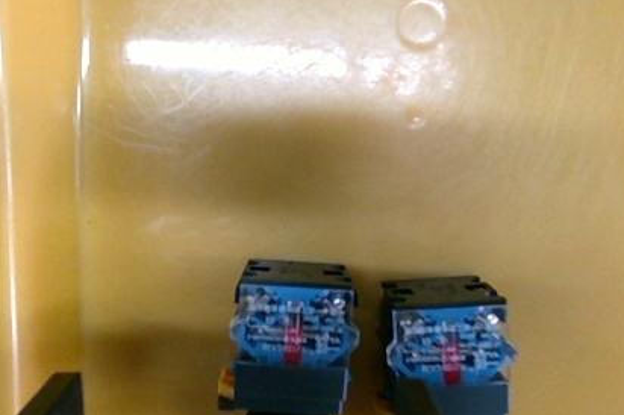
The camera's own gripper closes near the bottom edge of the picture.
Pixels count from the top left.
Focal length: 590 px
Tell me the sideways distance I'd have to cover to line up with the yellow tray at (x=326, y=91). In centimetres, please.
It's 2.5 centimetres right.
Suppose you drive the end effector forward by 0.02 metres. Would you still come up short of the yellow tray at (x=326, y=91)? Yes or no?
Yes.
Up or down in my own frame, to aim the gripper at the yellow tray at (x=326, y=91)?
You'd move up.
